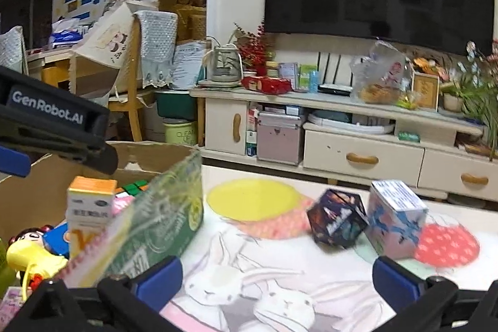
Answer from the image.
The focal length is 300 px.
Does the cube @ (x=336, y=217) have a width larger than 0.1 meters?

no

